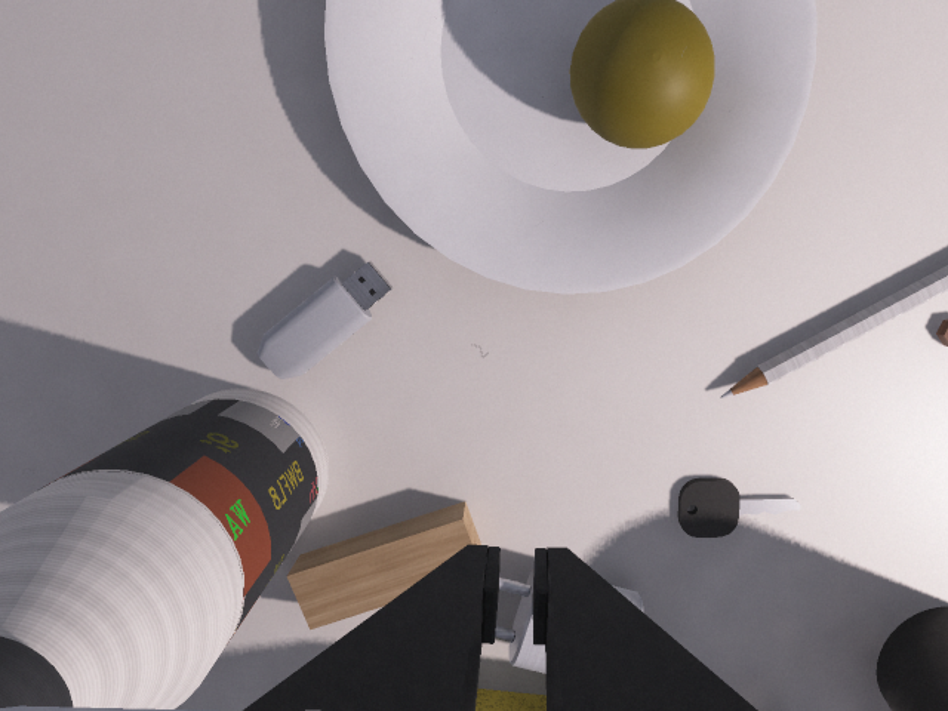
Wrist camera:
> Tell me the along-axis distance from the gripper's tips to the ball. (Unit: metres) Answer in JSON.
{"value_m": 0.078}
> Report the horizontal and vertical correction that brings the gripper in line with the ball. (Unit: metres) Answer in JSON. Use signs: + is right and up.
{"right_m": 0.033, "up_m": 0.104}
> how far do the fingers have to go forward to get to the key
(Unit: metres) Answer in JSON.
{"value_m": 0.125}
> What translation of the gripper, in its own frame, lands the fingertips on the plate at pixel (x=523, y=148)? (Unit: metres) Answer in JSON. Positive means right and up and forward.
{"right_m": 0.001, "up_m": 0.088, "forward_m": 0.120}
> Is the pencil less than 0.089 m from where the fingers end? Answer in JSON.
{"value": false}
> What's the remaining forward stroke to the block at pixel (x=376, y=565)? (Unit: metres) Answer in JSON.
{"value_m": 0.108}
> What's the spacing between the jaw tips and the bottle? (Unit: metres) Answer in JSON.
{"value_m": 0.083}
